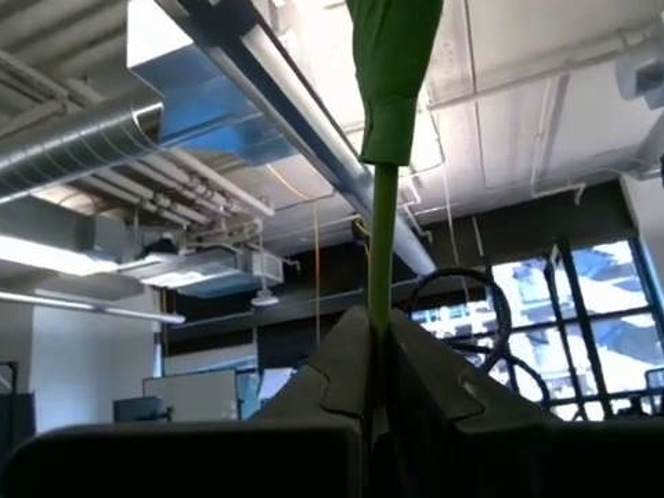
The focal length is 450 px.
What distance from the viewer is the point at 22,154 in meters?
1.951

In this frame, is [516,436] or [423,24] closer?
[516,436]

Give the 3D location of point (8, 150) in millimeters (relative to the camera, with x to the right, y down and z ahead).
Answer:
(-1430, -437, 1974)

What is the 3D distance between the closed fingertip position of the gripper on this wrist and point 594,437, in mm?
76

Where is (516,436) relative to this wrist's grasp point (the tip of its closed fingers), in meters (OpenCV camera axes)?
(0.006, -0.003, -0.069)

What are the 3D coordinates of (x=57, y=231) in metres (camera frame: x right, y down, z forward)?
(-1.727, -0.108, 2.805)

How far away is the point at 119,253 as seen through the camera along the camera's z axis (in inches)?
125.25

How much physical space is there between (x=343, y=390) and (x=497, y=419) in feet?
0.070

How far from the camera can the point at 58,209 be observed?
286.1 cm

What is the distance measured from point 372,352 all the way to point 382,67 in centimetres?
5.1

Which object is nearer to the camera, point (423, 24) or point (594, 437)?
point (594, 437)

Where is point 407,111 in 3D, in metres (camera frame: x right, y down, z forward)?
(0.014, -0.025, 0.081)

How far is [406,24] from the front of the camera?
7.7 centimetres

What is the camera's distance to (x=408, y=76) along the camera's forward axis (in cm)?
7.9

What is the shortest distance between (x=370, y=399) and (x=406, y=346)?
1.7cm

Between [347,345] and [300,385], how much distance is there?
0.017 meters

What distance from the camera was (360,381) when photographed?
0.225 feet

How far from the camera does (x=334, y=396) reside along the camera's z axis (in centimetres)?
6.4

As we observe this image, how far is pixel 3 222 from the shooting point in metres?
2.492

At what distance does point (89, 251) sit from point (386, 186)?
10.849 ft

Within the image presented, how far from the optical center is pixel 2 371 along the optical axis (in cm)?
307.1

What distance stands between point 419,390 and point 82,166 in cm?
225.0
